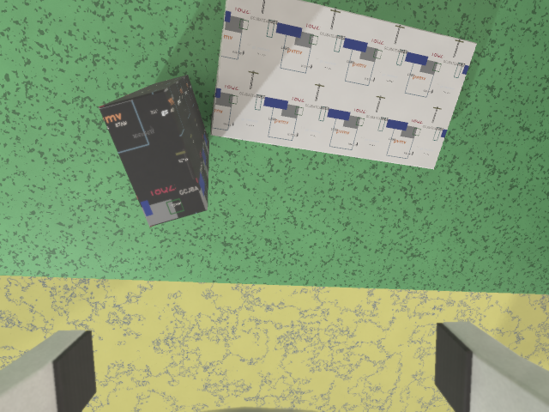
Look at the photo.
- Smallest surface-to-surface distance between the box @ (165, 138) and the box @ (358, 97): 0.5 cm
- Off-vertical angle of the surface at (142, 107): 90 deg
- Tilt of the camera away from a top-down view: 23 deg
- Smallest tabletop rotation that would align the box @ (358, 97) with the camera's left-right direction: 11 deg
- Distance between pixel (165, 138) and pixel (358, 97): 17.8 cm
